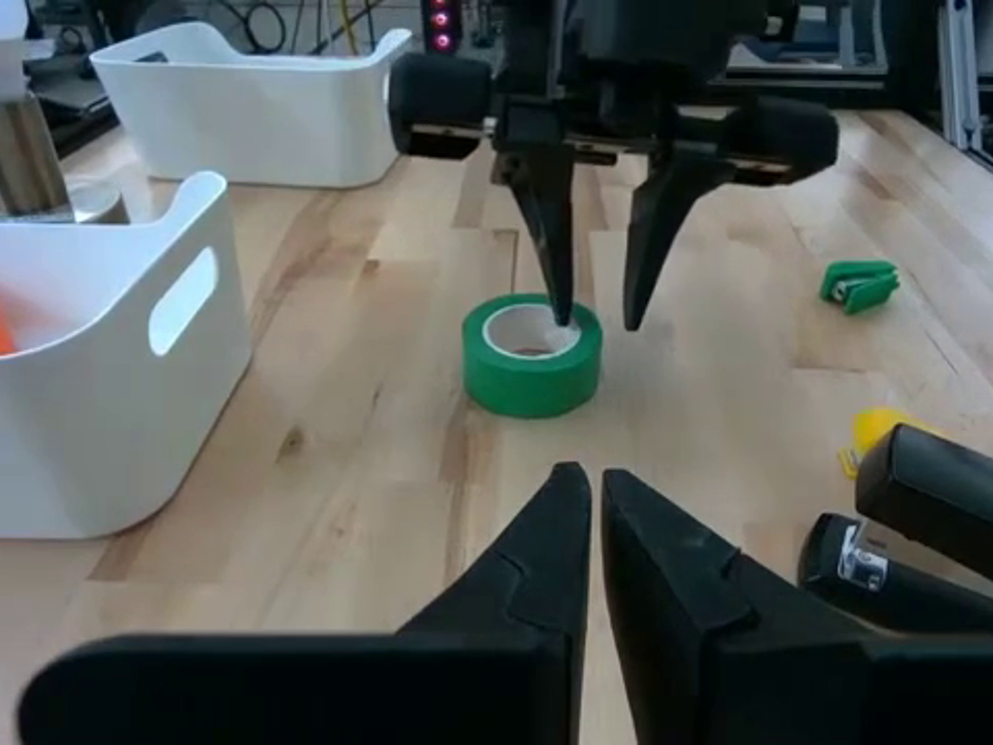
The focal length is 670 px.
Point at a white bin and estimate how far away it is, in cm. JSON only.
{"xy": [34, 443], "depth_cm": 19.5}
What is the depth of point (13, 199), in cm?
38.4
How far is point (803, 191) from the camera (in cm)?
48.5
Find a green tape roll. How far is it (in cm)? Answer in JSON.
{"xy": [512, 328], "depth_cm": 30.6}
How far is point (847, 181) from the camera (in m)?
0.505
